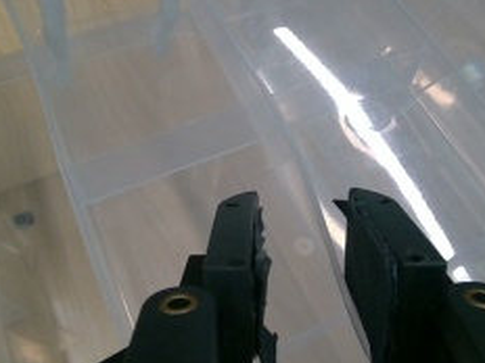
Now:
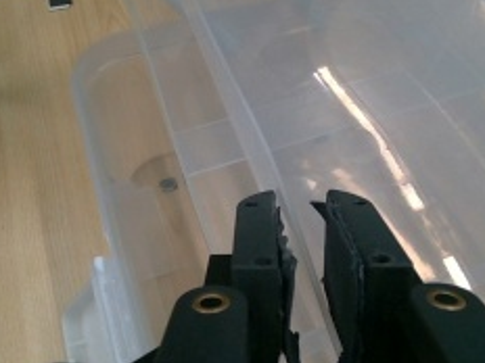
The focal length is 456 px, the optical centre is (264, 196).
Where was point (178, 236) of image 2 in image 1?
[31, 278]
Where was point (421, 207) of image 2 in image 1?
hidden
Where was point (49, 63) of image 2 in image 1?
out of view
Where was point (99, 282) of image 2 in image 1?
out of view
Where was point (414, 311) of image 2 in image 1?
on the gripper
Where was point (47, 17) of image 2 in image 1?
out of view
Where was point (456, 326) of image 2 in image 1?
on the gripper
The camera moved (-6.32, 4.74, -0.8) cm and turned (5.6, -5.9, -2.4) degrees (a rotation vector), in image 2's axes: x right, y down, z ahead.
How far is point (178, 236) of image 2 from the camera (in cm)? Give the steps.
Same point in image 1: (31, 278)
Lens distortion: small
Corrected for the turn = (31, 278) rotated by (-5.6, 5.9, 2.4) degrees = (79, 311)
Parallax in x = 79 - 178 = -99 px
Pixels from centre = 79 - 264 = -185 px
Depth = (focal length * move right - pixels from centre * move ahead) / parallax = (456 * (-6.32) - (-185) * (-0.8)) / (-99) = (-2881.92 - 148) / (-99) = -3029.92 / (-99) = 30.6 cm
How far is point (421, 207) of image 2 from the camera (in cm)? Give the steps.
Same point in image 1: hidden, so can't triangulate
Depth by eye ≈ 22.0 cm
